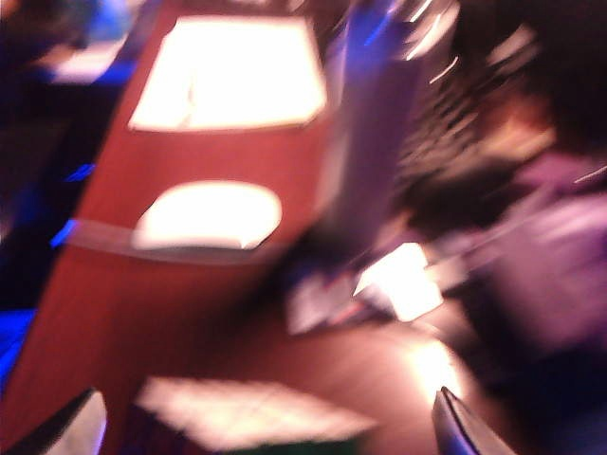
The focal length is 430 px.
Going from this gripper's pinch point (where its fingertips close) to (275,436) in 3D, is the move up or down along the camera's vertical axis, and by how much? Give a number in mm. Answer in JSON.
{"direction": "down", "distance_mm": 93}

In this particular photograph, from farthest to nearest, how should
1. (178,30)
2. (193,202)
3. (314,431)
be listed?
(178,30) → (193,202) → (314,431)

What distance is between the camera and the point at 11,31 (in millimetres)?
828

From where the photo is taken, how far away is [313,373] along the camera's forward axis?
29.9 cm

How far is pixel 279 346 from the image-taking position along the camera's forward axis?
1.023ft

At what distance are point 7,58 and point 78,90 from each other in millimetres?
135

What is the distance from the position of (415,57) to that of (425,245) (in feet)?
0.58

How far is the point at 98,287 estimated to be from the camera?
338mm

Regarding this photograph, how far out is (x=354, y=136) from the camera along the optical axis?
0.30 metres

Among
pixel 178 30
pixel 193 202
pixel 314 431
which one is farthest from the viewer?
pixel 178 30

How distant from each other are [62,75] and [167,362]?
33.79 inches

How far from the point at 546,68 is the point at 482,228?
0.33 metres

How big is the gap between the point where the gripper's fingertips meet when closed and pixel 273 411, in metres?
0.20

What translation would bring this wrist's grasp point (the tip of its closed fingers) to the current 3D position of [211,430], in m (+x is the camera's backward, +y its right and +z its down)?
(-0.171, -0.051, 0.089)

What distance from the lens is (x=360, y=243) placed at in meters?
0.37

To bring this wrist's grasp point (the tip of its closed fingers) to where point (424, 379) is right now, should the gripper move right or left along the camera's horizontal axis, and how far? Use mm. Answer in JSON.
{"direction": "right", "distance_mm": 89}

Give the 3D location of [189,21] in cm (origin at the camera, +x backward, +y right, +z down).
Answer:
(-75.2, -20.8, -35.5)

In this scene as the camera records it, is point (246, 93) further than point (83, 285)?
Yes

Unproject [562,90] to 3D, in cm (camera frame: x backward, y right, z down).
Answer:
(-57.5, 33.7, -18.0)

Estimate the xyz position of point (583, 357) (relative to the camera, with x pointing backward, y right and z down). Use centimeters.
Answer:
(-29.8, 18.9, 9.1)

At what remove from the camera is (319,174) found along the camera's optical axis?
465mm

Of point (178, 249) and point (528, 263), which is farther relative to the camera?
point (178, 249)

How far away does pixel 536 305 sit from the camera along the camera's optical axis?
291mm

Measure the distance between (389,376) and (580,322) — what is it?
0.408ft

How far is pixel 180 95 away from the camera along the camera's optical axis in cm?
56.4

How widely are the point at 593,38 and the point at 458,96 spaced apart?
0.17 meters

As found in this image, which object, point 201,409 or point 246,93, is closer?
point 201,409
